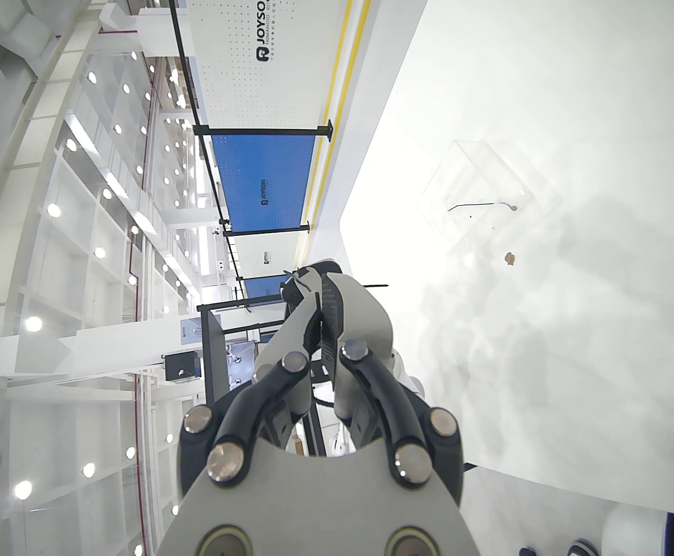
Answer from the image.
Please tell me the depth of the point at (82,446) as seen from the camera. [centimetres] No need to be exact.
Roughly 259 centimetres.
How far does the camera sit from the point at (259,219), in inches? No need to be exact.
The point at (259,219) sits about 107 inches away.
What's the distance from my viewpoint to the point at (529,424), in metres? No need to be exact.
0.27 metres.
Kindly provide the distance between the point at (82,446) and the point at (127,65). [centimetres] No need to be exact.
About 582 centimetres apart.
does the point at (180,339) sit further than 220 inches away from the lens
no
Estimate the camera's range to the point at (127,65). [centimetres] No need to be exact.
I'd say 407 centimetres.
